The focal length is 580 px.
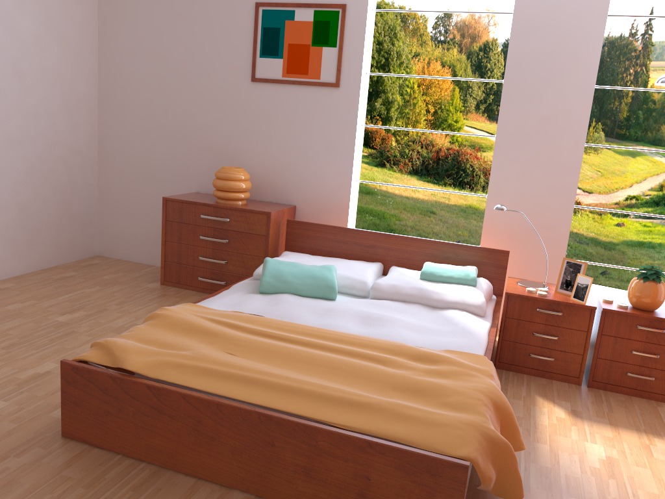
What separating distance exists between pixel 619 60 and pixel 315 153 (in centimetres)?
298

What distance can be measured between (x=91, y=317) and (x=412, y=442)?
229cm

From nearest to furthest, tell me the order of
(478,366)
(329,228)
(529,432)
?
(478,366)
(529,432)
(329,228)

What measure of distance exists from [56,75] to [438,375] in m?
3.44

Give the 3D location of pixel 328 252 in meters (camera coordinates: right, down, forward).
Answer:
(-0.02, 0.02, 3.76)

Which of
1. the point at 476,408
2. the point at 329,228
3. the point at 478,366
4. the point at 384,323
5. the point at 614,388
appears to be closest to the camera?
the point at 476,408

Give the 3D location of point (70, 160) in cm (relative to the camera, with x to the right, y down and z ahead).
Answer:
(-194, -66, 426)

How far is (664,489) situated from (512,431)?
63cm

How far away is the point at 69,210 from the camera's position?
4319mm

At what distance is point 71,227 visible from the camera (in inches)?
172

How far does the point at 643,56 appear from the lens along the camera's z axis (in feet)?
16.1

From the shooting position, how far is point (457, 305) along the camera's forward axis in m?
2.95

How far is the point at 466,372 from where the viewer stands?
2.12m

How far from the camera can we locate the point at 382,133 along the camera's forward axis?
19.0 feet

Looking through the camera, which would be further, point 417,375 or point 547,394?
point 547,394

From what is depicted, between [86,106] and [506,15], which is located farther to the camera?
[506,15]

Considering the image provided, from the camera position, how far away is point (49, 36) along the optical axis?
3.92 meters

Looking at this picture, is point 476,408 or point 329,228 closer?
point 476,408

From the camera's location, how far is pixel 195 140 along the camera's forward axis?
166 inches

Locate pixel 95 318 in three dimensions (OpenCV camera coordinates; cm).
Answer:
(-135, 39, 329)

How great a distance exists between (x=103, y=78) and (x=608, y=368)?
13.0 feet

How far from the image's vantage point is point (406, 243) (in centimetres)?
358

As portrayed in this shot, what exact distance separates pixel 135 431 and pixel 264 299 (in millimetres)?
1026
